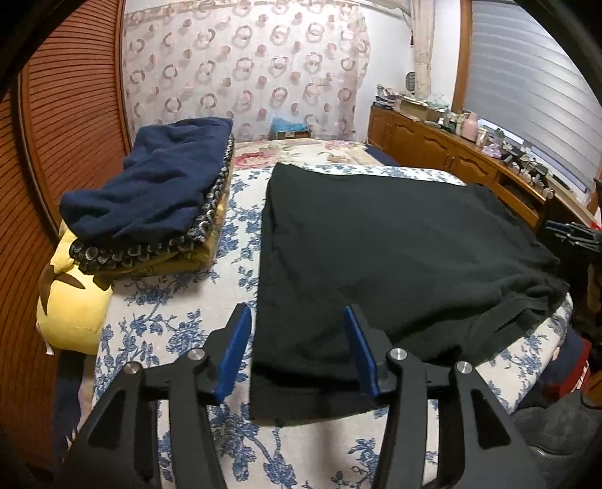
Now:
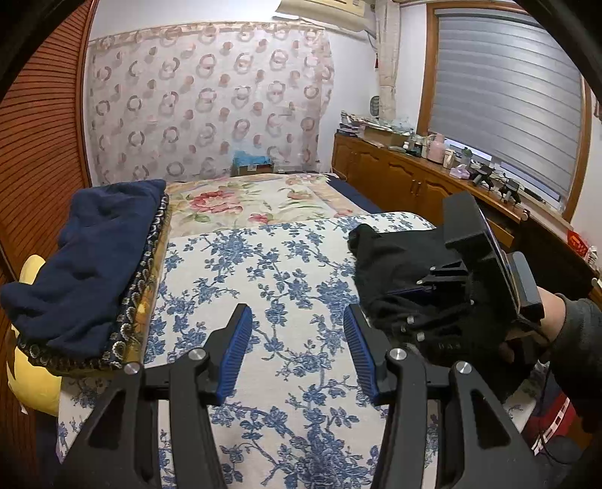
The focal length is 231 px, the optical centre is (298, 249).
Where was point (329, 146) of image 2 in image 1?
[365, 117]
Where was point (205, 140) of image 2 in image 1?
[243, 106]
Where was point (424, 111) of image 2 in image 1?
[459, 90]
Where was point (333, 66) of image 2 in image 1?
[369, 41]
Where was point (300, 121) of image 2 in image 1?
[337, 91]
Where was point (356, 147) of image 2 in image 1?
[392, 120]
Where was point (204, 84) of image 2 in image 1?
[241, 53]
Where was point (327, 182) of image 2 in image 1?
[364, 150]
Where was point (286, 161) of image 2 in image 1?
[323, 129]
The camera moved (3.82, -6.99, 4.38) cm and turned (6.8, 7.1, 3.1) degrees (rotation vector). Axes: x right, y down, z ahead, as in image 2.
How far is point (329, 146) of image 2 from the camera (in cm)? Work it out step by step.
Same point in image 1: (365, 117)
Lens distortion: too large to triangulate
Depth ≈ 221.4 cm
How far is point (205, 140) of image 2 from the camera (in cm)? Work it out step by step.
Same point in image 1: (243, 106)
Lens distortion: too large to triangulate
Depth ≈ 170.2 cm
